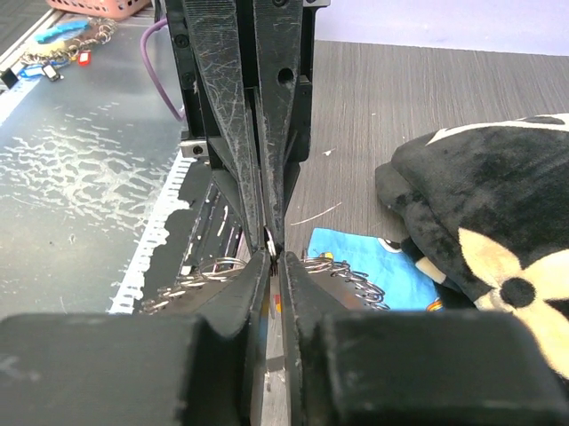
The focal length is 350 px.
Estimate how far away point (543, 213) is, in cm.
27.5
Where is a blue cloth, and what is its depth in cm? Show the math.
Location: (376, 256)
Edges: (318, 228), (439, 304)
Size in the image = sqrt((439 - 318)^2 + (304 - 228)^2) = 143 px
Real size: about 17.0 cm
Depth = focal length * real size / size in the image = 350 * 17.0 / 143 = 41.6 cm
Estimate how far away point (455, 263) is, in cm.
33.7
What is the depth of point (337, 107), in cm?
60.4
